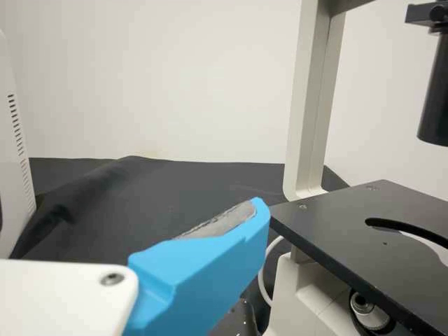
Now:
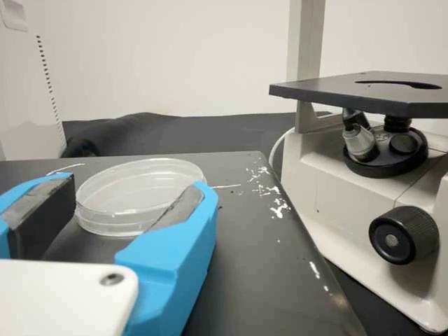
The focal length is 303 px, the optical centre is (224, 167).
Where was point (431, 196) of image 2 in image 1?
out of view
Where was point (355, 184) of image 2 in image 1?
out of view
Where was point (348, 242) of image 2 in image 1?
out of view
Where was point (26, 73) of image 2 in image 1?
out of view
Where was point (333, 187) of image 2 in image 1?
out of view
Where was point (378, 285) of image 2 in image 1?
out of view
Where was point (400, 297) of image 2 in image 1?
out of view
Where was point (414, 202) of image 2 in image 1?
out of view
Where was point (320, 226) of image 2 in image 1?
out of view
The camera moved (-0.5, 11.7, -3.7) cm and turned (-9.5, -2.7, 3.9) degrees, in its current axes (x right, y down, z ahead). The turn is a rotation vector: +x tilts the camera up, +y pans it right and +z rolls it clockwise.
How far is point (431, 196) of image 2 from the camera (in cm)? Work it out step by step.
Same point in image 1: out of view, so can't triangulate
Depth ≈ 27.3 cm
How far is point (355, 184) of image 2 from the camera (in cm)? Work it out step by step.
Same point in image 1: out of view, so can't triangulate
Depth ≈ 31.6 cm
